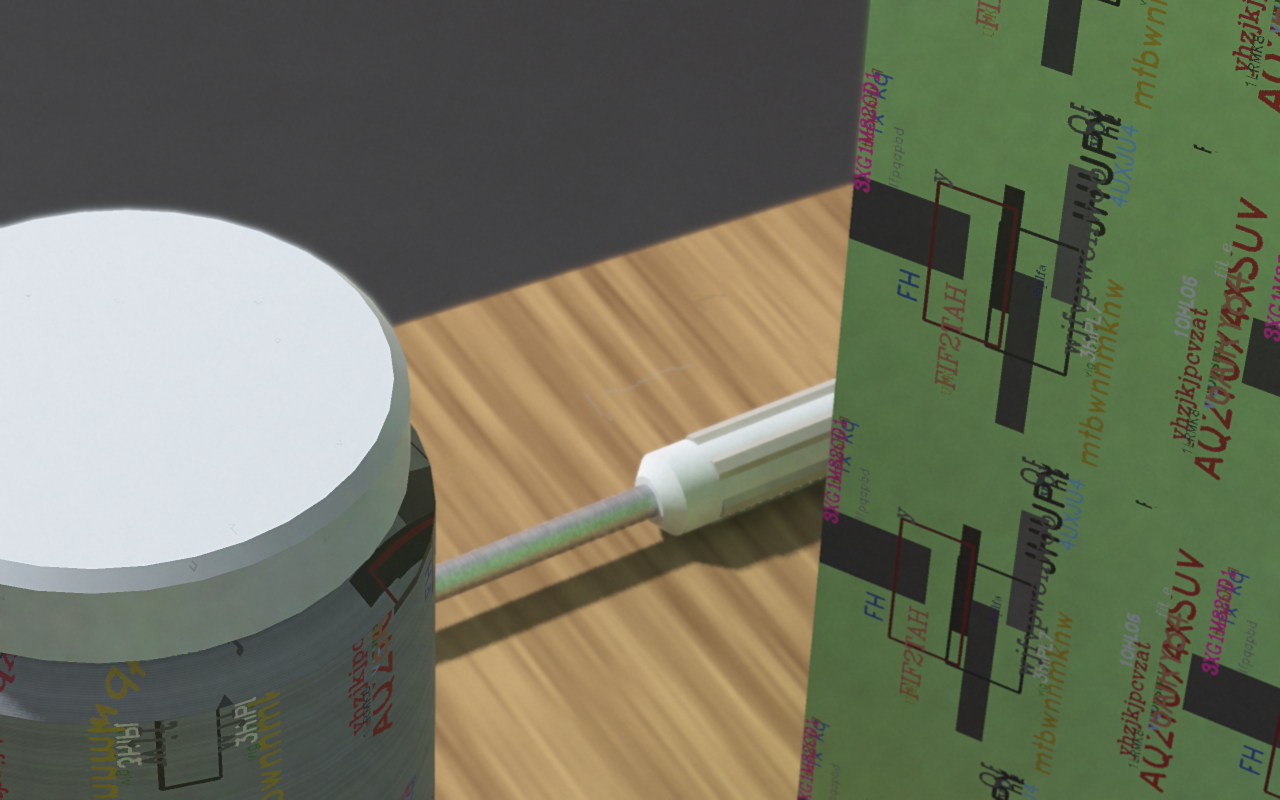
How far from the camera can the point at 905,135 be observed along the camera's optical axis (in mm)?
467

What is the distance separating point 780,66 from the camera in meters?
1.98

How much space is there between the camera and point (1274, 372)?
0.46 metres

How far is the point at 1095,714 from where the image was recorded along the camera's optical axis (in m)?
0.51

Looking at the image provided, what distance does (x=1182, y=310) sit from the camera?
1.508ft

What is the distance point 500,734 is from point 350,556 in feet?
0.51

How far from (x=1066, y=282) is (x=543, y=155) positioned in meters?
1.46

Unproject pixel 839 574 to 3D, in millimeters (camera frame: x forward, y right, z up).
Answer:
(517, 28, -24)

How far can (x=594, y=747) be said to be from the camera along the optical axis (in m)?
0.59

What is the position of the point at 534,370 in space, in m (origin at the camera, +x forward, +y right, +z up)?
(0.666, -0.019, 0.005)

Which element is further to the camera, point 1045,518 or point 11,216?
point 11,216

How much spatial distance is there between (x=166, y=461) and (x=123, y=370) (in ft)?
0.06

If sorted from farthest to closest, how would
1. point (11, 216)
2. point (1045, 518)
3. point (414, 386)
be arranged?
point (11, 216)
point (414, 386)
point (1045, 518)

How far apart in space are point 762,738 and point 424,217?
1.29 metres

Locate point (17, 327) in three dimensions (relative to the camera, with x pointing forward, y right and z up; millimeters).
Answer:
(461, -77, 9)

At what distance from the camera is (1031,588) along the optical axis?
1.638 ft

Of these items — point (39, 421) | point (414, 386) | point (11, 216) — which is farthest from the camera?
point (11, 216)

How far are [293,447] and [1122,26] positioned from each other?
0.11 metres

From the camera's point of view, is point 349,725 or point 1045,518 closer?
point 349,725

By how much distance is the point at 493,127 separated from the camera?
1931 millimetres

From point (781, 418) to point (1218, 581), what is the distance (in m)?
0.16

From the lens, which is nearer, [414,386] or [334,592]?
[334,592]

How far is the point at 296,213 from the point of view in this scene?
1868 millimetres
